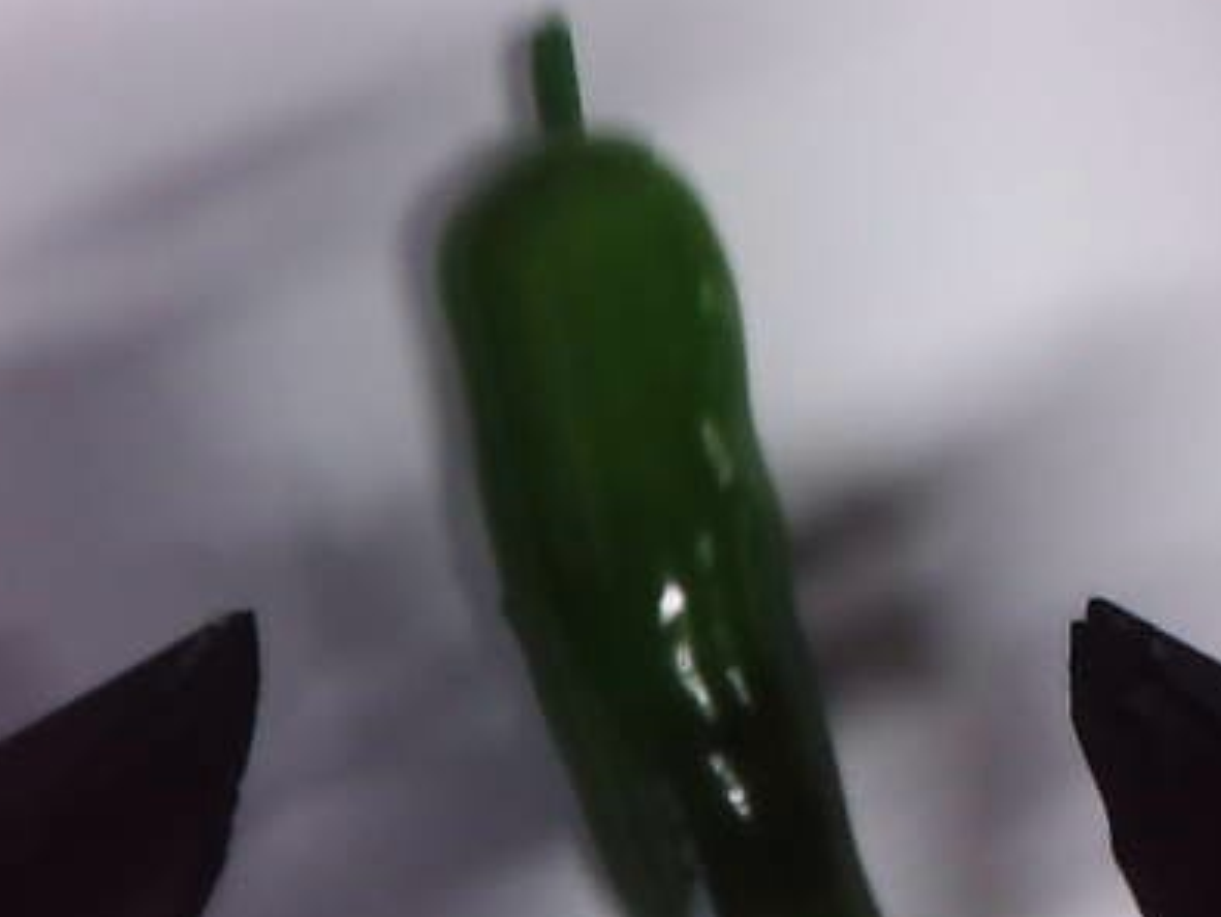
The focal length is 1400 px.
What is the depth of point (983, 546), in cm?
17.8
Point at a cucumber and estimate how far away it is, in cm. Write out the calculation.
Position in the image: (649, 614)
Opposite edges: (519, 640), (789, 558)
Apparent size = √((789 - 519)² + (640 - 558)²) = 282 px
Physical size ≈ 3.1 cm
Distance from the camera = focal length × physical size / apparent size = 1400 × 3.1 / 282 = 15.4 cm
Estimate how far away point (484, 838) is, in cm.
10.8
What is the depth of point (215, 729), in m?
0.11
